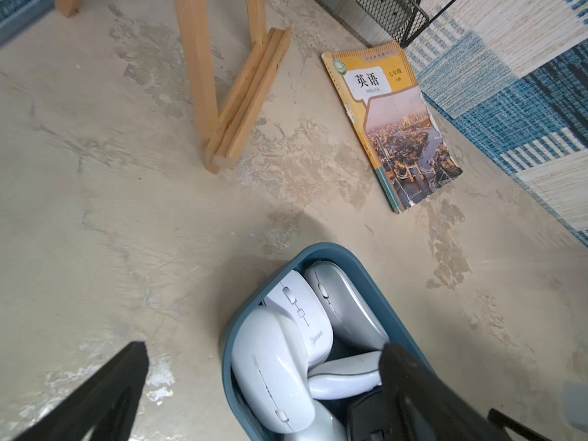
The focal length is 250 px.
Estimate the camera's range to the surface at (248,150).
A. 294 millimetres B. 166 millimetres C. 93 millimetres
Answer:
A
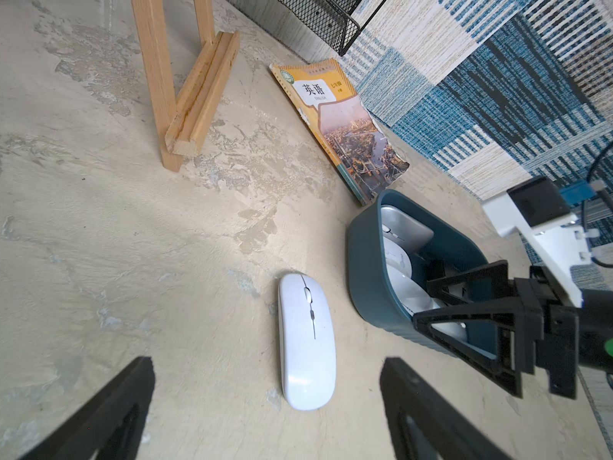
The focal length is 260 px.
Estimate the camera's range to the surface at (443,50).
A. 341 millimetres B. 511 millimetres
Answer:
B
